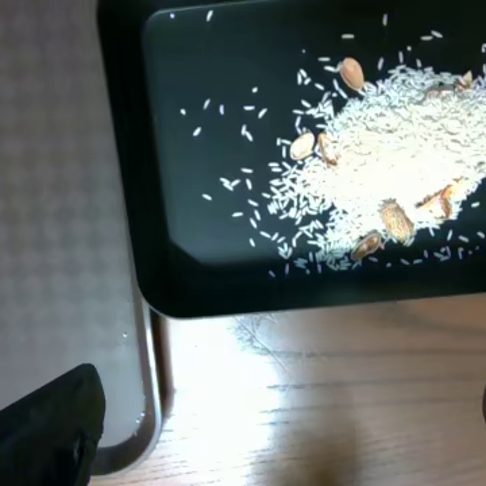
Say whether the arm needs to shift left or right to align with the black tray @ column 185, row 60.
left
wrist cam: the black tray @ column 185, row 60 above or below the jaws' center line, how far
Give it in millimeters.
61 up
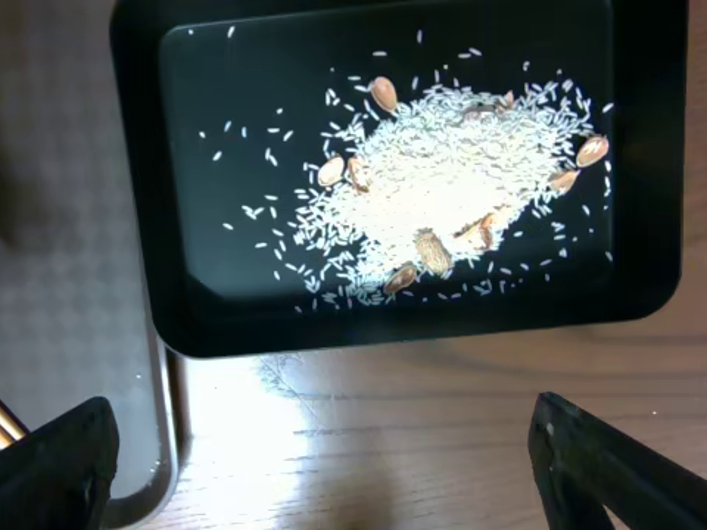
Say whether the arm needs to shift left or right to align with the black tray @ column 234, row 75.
left
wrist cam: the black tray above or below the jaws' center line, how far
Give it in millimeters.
56 up
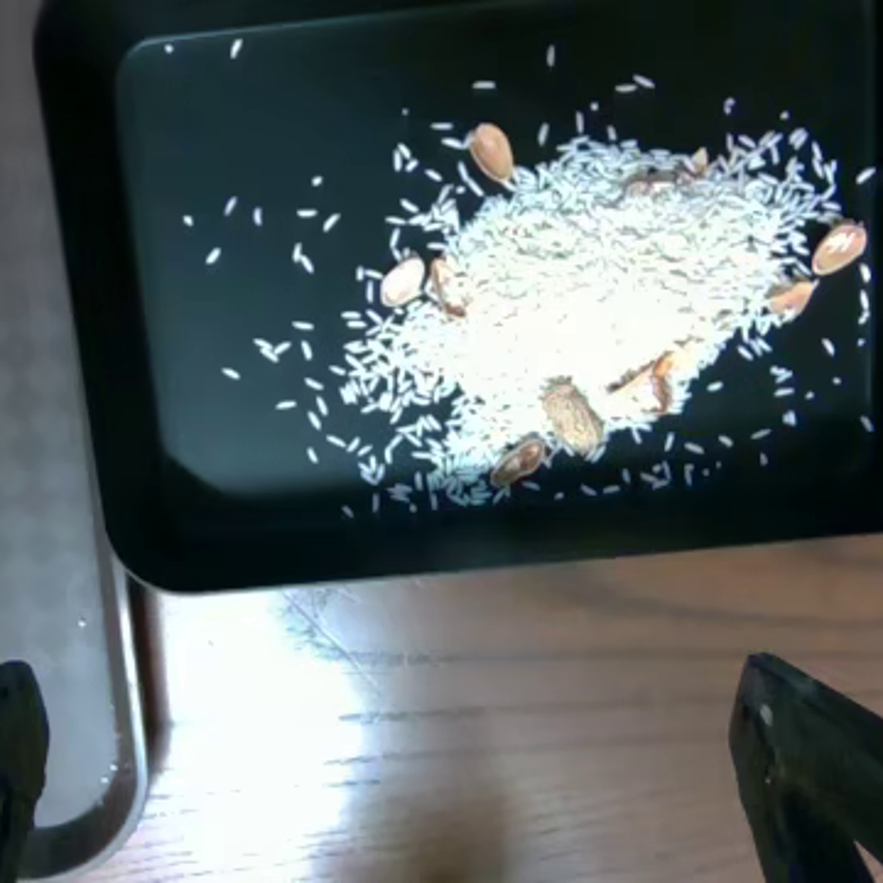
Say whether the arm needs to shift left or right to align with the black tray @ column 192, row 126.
left
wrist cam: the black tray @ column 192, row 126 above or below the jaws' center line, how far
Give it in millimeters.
56 up
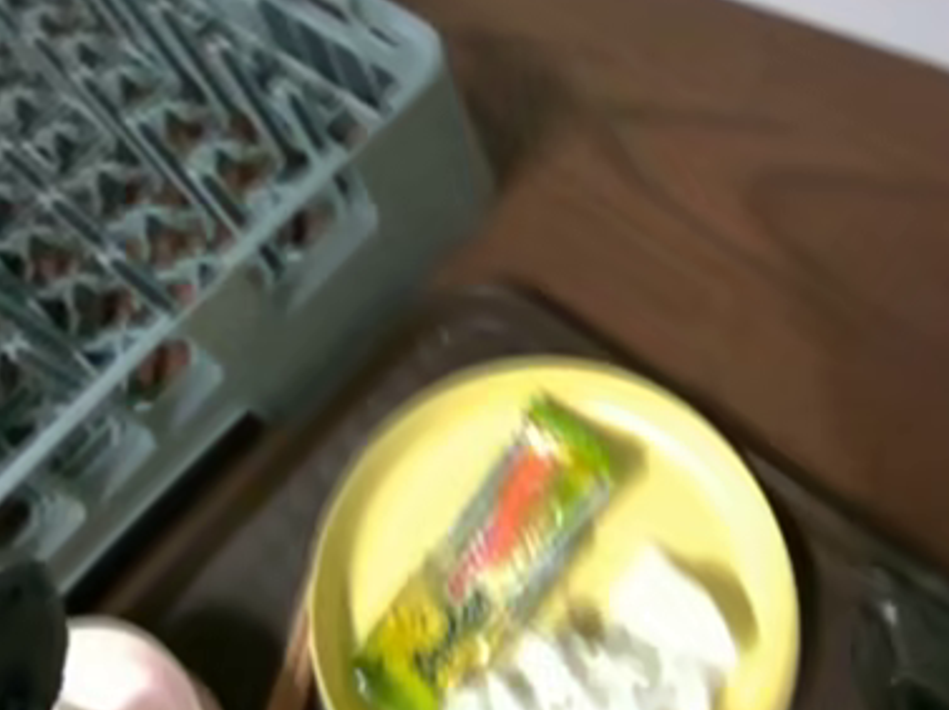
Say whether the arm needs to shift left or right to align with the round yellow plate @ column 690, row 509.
right
